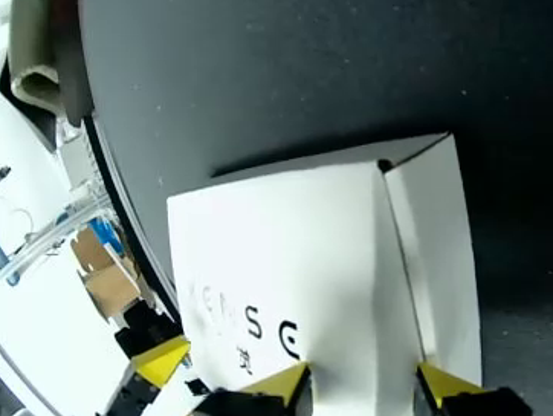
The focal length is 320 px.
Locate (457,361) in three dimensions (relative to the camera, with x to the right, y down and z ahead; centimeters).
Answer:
(7.0, 6.2, 10.2)

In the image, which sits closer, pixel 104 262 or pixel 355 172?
pixel 355 172

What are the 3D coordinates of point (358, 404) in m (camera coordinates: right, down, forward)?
(0.025, 0.067, 0.092)

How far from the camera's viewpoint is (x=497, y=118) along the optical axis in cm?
7.9

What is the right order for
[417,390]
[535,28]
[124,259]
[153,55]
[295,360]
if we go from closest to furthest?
[535,28] → [417,390] → [295,360] → [153,55] → [124,259]

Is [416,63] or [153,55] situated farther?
[153,55]

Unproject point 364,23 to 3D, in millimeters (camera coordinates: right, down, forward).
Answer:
(28, -69, 101)

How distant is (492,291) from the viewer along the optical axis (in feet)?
0.339

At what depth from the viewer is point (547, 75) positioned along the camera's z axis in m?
0.060

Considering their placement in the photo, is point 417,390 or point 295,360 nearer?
point 417,390

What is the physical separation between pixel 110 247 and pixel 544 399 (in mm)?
1771

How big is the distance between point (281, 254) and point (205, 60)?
14.6 centimetres

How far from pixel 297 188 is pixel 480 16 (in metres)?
0.081

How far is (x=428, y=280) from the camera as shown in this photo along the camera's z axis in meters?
0.087

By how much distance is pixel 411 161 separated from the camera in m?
0.081

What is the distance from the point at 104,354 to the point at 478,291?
3405mm

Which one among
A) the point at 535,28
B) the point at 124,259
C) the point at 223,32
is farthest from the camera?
the point at 124,259

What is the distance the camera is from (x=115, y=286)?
158.8cm

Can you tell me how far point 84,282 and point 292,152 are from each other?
180.0cm

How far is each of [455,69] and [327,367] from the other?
0.111m

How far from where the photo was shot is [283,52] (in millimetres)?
139

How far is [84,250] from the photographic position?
156.4 centimetres

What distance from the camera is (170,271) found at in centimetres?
60.3
